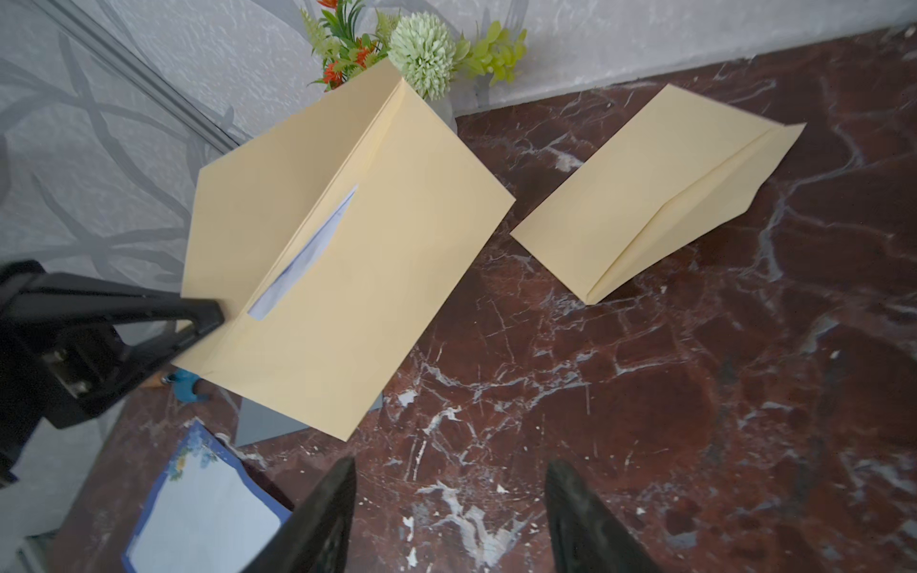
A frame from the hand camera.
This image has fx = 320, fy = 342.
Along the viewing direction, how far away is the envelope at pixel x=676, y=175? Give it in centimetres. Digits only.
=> 29.9
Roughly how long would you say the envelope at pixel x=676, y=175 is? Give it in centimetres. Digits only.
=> 22.2
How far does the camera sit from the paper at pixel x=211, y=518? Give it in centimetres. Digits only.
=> 37.0
